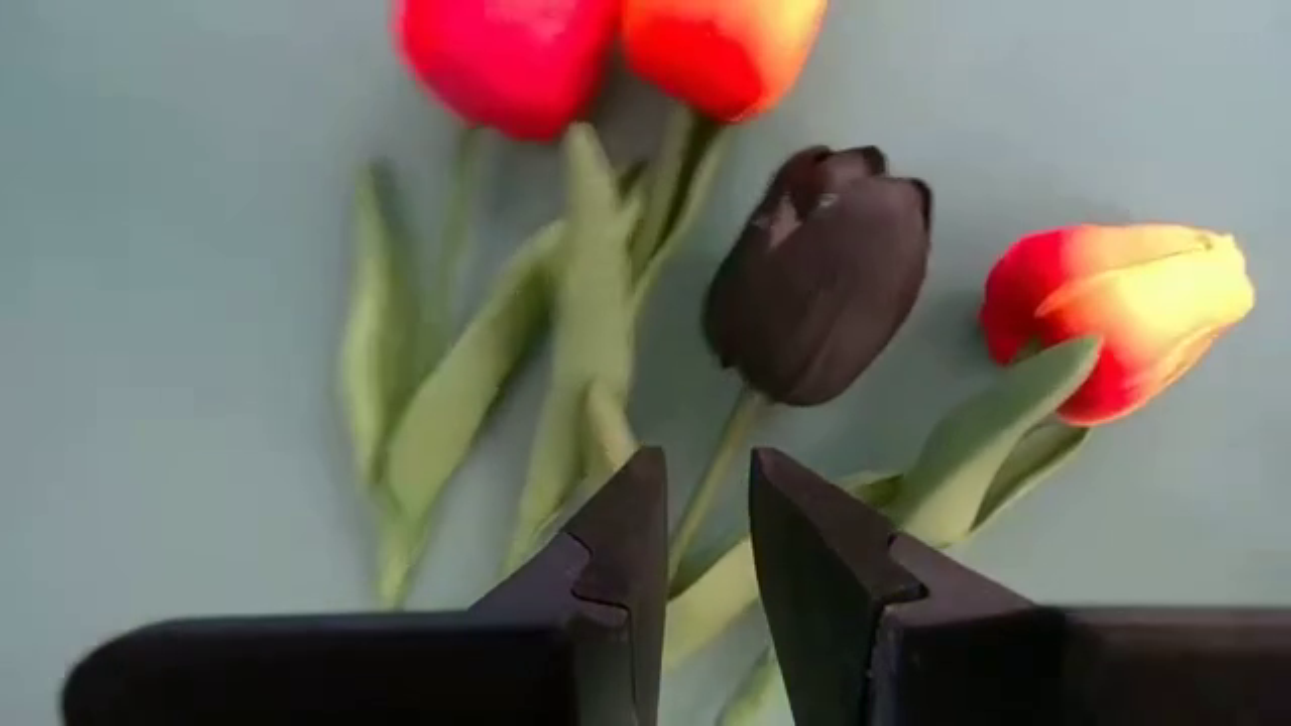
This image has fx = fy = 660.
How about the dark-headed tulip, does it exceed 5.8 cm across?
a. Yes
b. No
b
